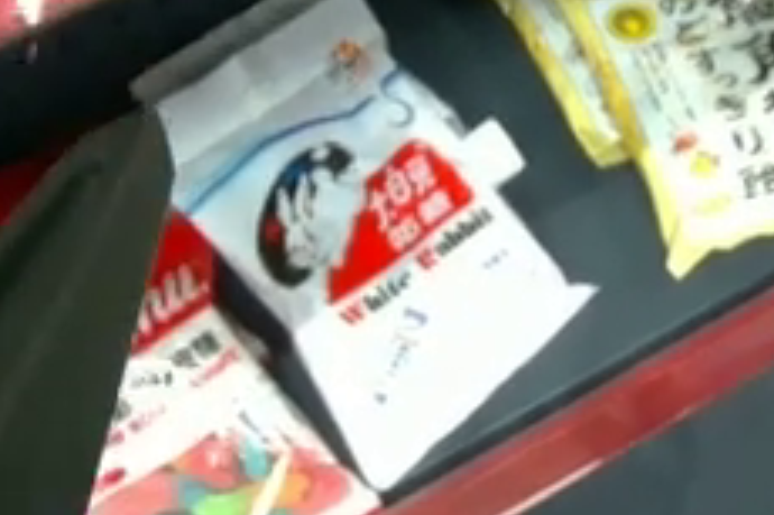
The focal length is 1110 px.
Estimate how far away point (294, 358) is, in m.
0.533
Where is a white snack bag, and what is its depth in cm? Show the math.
Pixel: (338, 200)
Edges: (227, 65), (488, 395)
Size in the image = √((488 − 227)² + (395 − 65)²) = 421 px
Real size ≈ 20.8 cm
Depth = focal length × real size ÷ size in the image = 1110 × 20.8 ÷ 421 = 54.8 cm
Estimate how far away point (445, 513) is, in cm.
52.4
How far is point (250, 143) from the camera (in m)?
0.544
